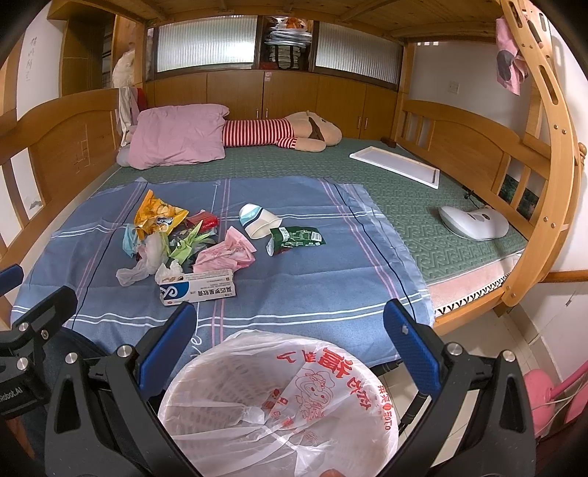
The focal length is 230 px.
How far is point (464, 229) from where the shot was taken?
1.880 ft

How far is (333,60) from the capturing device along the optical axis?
1.255m

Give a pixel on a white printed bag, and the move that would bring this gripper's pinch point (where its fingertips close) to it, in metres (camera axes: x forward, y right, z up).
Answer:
(279, 403), offset (0.218, -0.024, -0.280)

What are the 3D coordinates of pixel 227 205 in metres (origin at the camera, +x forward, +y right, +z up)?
(0.639, -0.186, 0.096)

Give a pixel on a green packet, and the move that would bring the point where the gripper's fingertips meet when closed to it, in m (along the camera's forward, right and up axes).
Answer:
[296, 239], offset (0.352, 0.009, 0.036)

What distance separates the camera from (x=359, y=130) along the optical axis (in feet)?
5.192

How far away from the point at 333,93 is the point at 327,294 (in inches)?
60.25

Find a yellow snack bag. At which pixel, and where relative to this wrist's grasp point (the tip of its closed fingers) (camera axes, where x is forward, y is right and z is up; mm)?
(156,212), offset (310, -301, 94)

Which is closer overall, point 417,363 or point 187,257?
point 417,363

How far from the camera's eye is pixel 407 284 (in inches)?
17.02

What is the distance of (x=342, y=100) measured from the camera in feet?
4.663

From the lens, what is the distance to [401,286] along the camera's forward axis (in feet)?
1.400

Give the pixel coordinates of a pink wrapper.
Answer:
(226, 252)

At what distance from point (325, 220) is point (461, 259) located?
1.380 ft

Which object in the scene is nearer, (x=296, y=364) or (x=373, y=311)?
(x=296, y=364)

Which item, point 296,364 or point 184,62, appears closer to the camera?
point 296,364

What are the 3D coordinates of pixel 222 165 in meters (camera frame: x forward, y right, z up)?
(0.922, -0.298, 0.321)

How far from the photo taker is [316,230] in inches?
20.57

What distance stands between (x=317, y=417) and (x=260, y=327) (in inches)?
7.37

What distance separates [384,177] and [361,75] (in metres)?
1.038

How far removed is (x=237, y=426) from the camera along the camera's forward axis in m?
0.311

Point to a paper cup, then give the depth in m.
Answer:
(259, 219), 0.533 m
